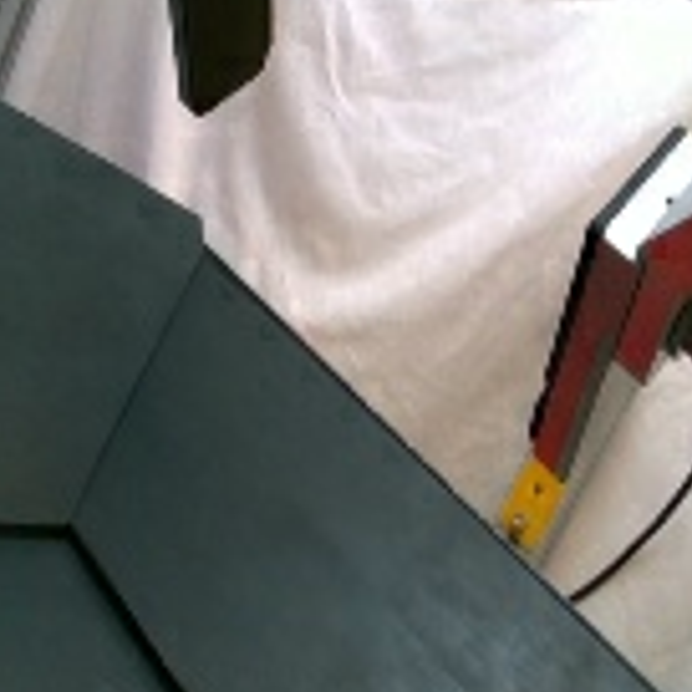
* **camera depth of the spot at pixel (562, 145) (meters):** 0.624
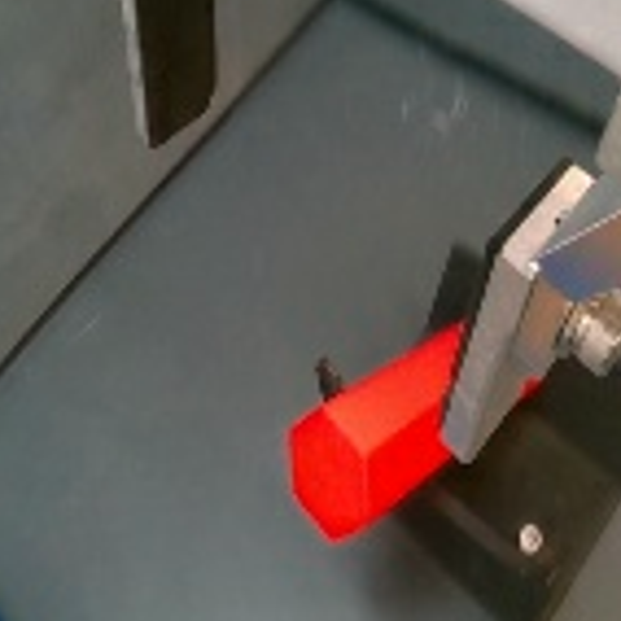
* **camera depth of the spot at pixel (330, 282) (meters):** 0.427
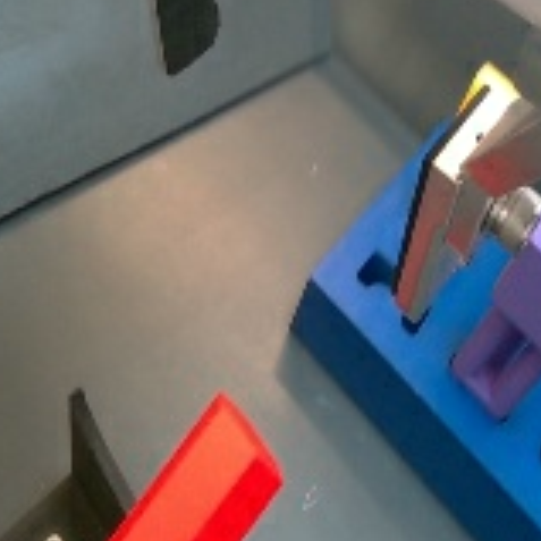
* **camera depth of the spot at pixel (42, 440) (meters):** 0.311
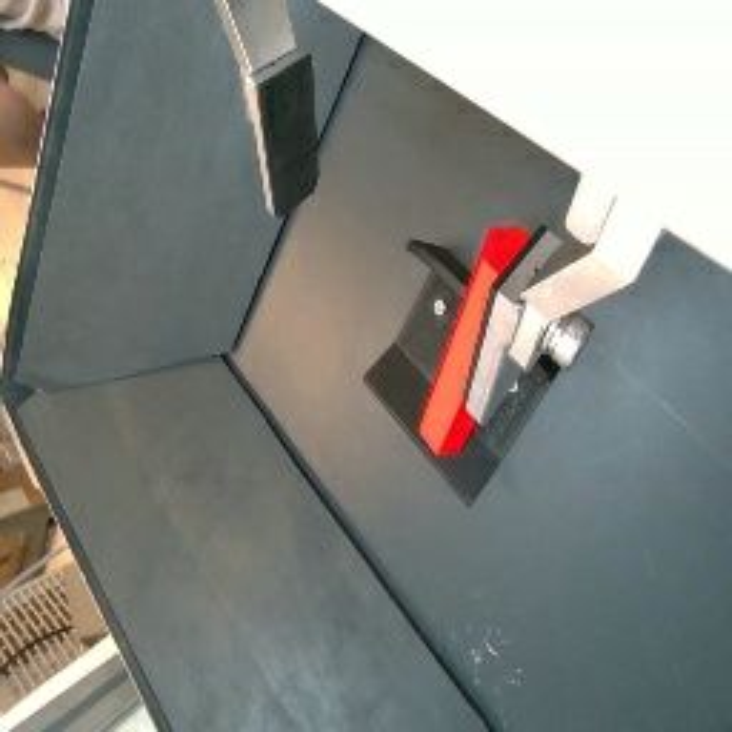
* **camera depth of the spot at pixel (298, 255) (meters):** 0.455
